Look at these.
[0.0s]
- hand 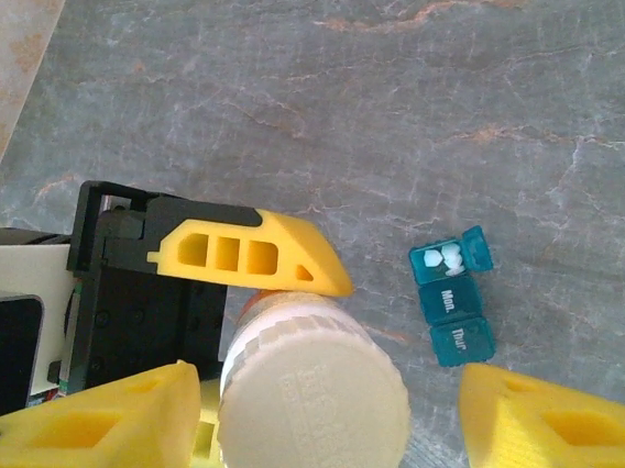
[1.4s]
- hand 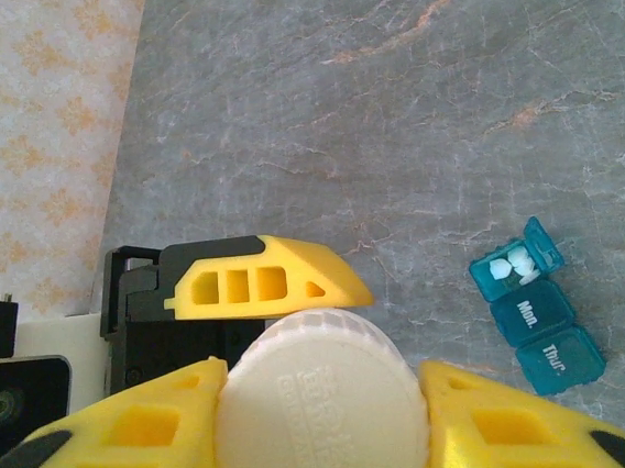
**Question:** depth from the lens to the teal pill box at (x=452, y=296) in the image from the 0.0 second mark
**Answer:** 30 cm

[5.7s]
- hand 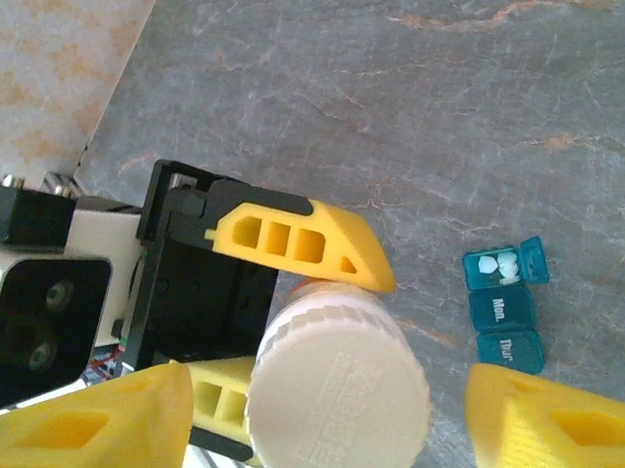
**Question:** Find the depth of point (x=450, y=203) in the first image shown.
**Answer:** 32 cm

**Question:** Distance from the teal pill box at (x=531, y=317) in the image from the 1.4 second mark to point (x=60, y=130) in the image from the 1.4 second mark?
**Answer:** 67 cm

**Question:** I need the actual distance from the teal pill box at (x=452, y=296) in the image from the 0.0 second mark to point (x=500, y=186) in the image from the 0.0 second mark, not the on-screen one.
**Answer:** 9 cm

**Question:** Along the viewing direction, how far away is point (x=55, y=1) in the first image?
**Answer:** 60 cm

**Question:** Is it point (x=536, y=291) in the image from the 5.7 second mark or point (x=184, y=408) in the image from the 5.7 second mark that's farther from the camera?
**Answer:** point (x=536, y=291) in the image from the 5.7 second mark

